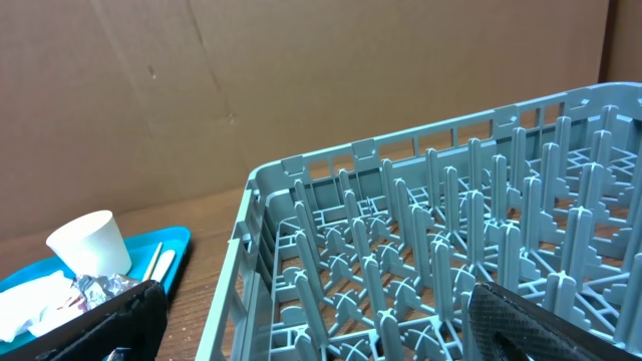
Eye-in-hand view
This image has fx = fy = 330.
Operator: I'd like the distance from the camera to point x=210, y=165.
Robot: 24.7 in
Operator: What's the depth of point x=533, y=134 in this frame?
Robot: 16.4 in
Operator: Tell me which of point x=356, y=331 and point x=376, y=143 sits nearer to the lens.
Robot: Point x=356, y=331
Operator: how far is it point x=376, y=143 to point x=541, y=259
Robot: 8.5 in
